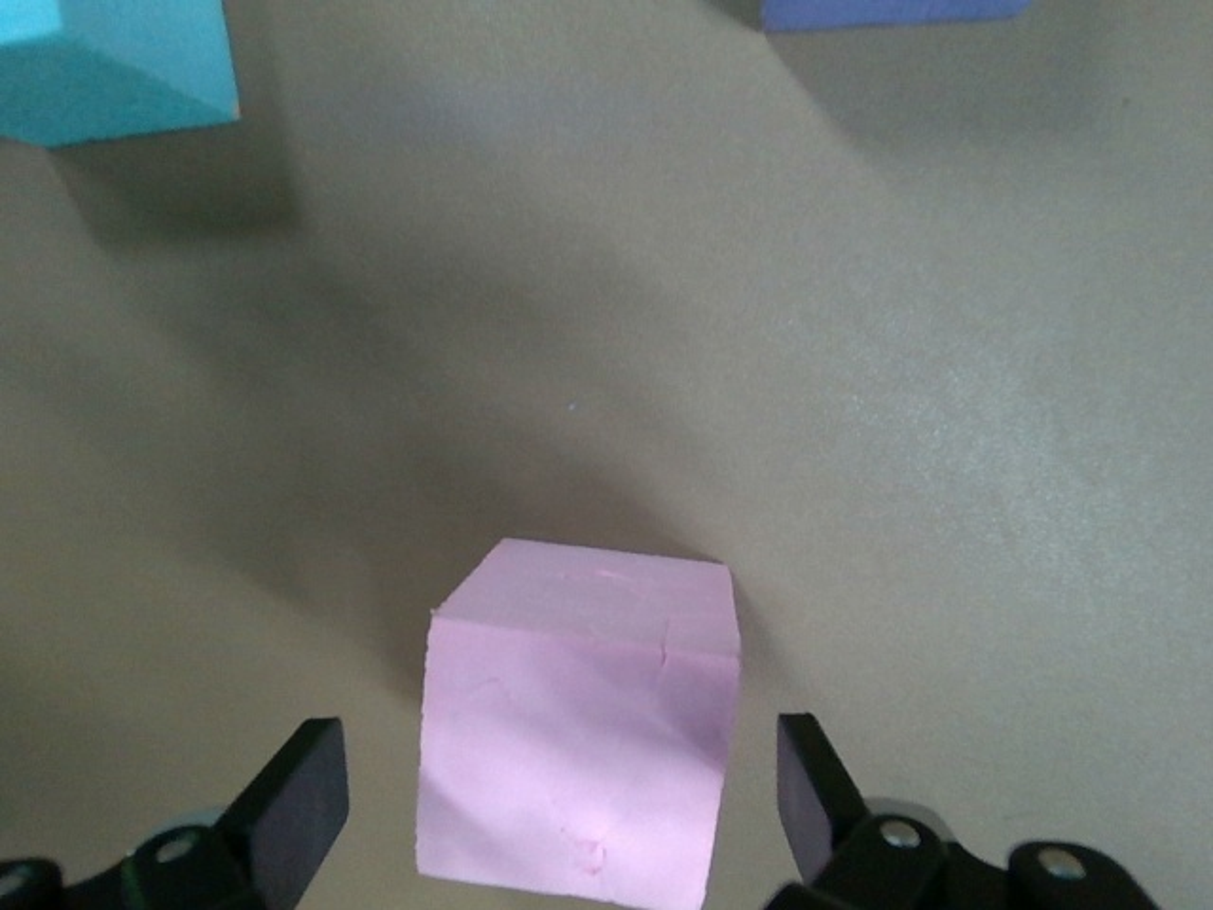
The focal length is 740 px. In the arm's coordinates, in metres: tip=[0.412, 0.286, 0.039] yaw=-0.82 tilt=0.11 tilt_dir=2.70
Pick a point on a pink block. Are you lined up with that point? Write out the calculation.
Pink block: at (582, 668)
Going straight down, the gripper lands at: (562, 724)
Offset right in the picture ≈ 0.007 m
Offset up in the picture ≈ 0.021 m
Picture right, in the arm's axes = (cos(yaw), sin(yaw)) = (cos(-0.82), sin(-0.82)) = (0.682, -0.731)
Picture up, in the arm's axes = (-sin(yaw), cos(yaw)) = (0.731, 0.682)
Move = offset right * picture right + offset up * picture up = 0.007 * (0.682, -0.731) + 0.021 * (0.731, 0.682) = (0.020, 0.009) m
Goal = tip + move = (0.412, 0.286) + (0.020, 0.009) = (0.432, 0.295) m
Distance to move = sqrt(0.020^2 + 0.009^2) = 0.022 m
Lined up (within 0.02 m)? 0.022 >= 0.02, so no
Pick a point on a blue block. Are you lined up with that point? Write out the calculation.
Blue block: at (90, 67)
Going straight down, the gripper lands at: (562, 724)
Offset right in the picture ≈ -0.093 m
Offset up in the picture ≈ 0.142 m
Picture right, in the arm's axes = (cos(yaw), sin(yaw)) = (cos(-0.82), sin(-0.82)) = (0.682, -0.731)
Picture up, in the arm's axes = (-sin(yaw), cos(yaw)) = (0.731, 0.682)
Move = offset right * picture right + offset up * picture up = -0.093 * (0.682, -0.731) + 0.142 * (0.731, 0.682) = (0.040, 0.165) m
Goal = tip + move = (0.412, 0.286) + (0.040, 0.165) = (0.452, 0.451) m
Distance to move = sqrt(0.040^2 + 0.165^2) = 0.170 m
Lined up (within 0.02 m)? 0.170 >= 0.02, so no
